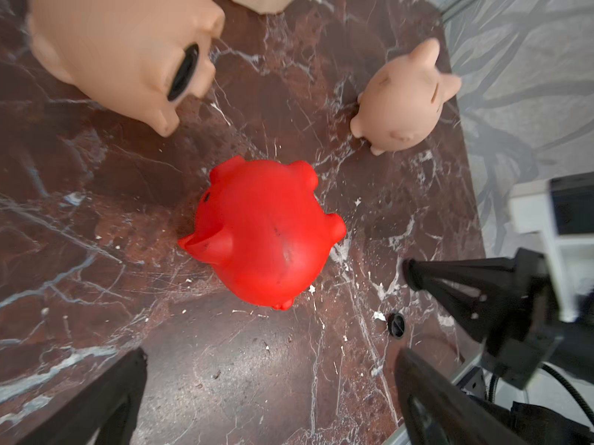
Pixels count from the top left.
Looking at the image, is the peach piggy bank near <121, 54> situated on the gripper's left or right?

My answer: left.

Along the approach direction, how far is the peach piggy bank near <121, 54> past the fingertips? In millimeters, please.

The peach piggy bank near <121, 54> is 110 mm ahead.

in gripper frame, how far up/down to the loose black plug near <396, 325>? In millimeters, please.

In gripper coordinates, the vertical correction needed to align with the loose black plug near <396, 325> is 209 mm down.

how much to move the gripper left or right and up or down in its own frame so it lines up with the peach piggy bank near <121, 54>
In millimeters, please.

The in-plane displacement from the gripper axis to the peach piggy bank near <121, 54> amounts to 86 mm to the left and 104 mm up.

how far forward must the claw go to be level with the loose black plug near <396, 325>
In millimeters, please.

It's 204 mm.

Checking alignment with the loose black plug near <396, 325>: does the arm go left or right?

Going by the photo, right.

